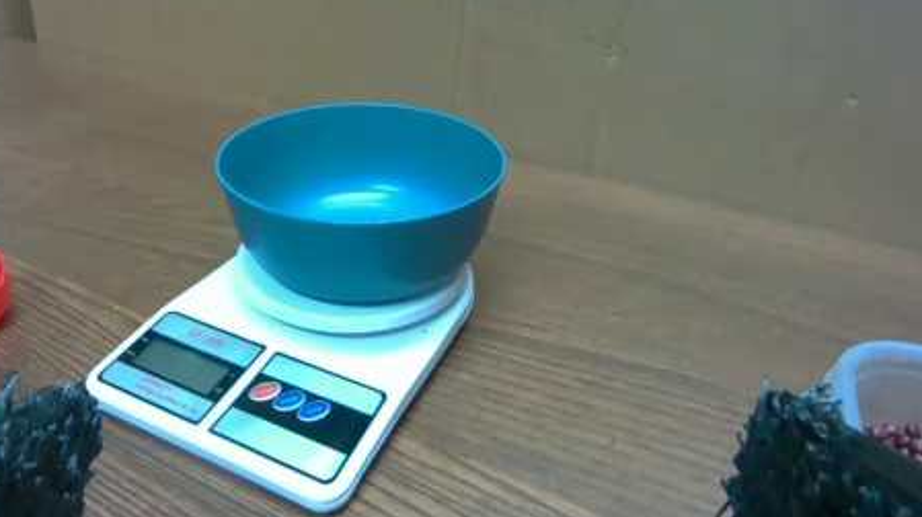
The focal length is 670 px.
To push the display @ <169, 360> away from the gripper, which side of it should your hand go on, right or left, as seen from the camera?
Right
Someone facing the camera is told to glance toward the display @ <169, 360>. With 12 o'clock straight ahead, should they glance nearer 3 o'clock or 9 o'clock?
3 o'clock
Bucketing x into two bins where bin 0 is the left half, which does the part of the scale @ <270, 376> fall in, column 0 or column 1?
Column 0
